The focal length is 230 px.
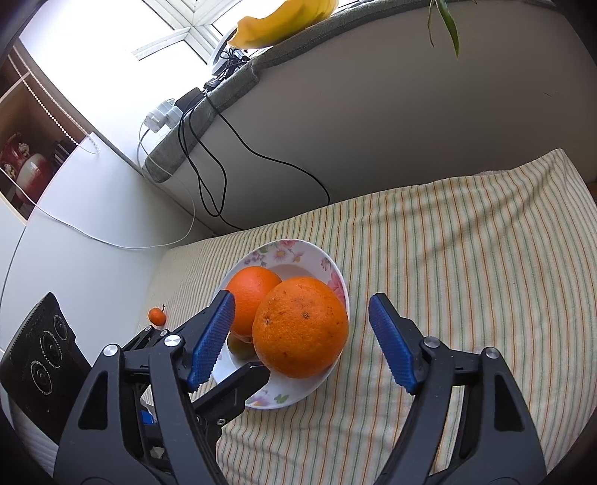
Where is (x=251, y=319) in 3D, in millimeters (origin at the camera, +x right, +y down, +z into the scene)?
(-41, 72, 184)

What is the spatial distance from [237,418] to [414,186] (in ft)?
1.072

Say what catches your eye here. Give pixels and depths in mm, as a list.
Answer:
- cloth (466, 261): 158 mm
- plate (328, 263): 206 mm

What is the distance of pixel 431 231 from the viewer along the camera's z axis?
19.2cm

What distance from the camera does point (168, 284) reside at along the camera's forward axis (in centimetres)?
44.6

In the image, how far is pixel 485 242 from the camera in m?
0.153

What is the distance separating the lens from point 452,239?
174 mm

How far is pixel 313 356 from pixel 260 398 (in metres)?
0.092

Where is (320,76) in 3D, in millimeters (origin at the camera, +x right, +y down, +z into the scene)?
(30, -226, 270)

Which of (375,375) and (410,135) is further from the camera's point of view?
(410,135)

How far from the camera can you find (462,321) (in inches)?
5.42

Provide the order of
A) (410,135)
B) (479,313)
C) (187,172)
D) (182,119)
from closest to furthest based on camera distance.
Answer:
1. (479,313)
2. (410,135)
3. (182,119)
4. (187,172)

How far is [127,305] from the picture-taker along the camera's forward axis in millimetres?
444

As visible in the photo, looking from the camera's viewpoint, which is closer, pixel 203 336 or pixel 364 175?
pixel 203 336

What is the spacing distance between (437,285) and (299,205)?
0.387m

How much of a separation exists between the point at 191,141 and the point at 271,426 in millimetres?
480

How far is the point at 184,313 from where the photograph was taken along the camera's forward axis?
35.1cm

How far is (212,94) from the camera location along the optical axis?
31.9 cm
